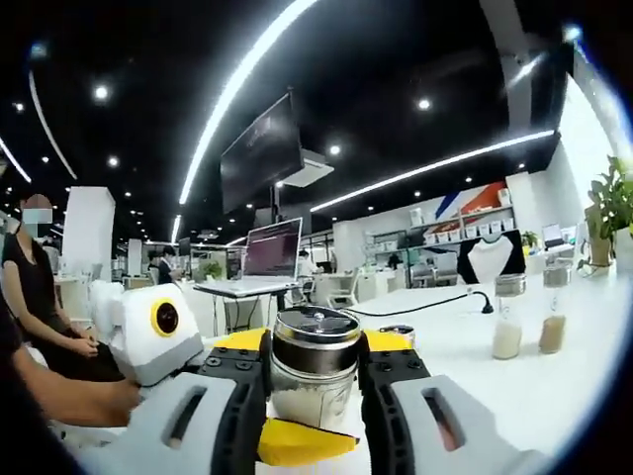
Relative to the camera, is the spot at (344,108) nearer than the spot at (381,289)?
yes
Tell me how far into the scene the spot at (221,235) sits, measured from the camera. Give it in centimeters. Tell me briefly.
598 cm.
Tell me the distance between the spot at (292,287) and the spot at (401,161). Give it in centimeters. Tell me briefly.
approx 404 cm
Is it the case that the spot at (401,161) lies farther from the camera than the spot at (458,140)?
yes
I need to know which is nearer the camera, the spot at (439,102) or the spot at (292,287). Tell me briefly.
The spot at (292,287).
How distant is the spot at (439,102) from the spot at (221,235)? Give it in centimeters. Tell me briefly.
I get 633 cm.
